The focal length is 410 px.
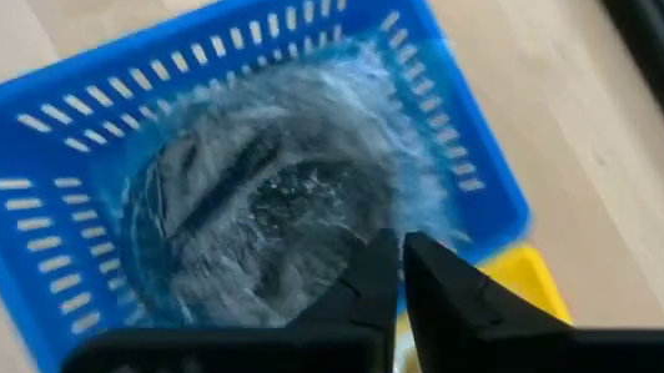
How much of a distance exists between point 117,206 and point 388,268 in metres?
0.123

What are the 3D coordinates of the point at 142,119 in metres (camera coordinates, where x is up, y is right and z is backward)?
(0.025, -0.069, -0.155)

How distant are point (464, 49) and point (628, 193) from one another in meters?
0.115

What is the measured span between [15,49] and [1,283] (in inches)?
3.95

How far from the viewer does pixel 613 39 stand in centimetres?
20.8

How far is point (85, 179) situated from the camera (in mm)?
158

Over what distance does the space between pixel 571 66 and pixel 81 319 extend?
0.235m

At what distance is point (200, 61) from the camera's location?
13.9 cm

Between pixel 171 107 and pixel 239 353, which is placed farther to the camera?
pixel 171 107

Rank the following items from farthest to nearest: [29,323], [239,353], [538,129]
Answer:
[538,129] → [29,323] → [239,353]

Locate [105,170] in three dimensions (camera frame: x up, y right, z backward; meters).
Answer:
(0.006, -0.085, -0.160)

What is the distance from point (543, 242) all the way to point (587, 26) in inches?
4.61

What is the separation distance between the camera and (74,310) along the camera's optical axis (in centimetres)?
12.8

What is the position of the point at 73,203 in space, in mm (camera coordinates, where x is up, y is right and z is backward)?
(-6, -90, -148)

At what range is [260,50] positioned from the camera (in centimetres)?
14.7

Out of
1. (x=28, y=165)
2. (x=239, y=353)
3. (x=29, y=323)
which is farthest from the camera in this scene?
(x=28, y=165)

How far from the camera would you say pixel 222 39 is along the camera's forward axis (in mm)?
133

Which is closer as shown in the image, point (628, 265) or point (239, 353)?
point (239, 353)

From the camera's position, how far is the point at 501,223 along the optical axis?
13.6 cm

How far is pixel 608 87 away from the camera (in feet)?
0.675

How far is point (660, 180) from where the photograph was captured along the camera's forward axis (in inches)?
8.16

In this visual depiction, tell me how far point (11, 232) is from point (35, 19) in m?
0.095

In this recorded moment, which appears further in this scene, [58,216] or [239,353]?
[58,216]
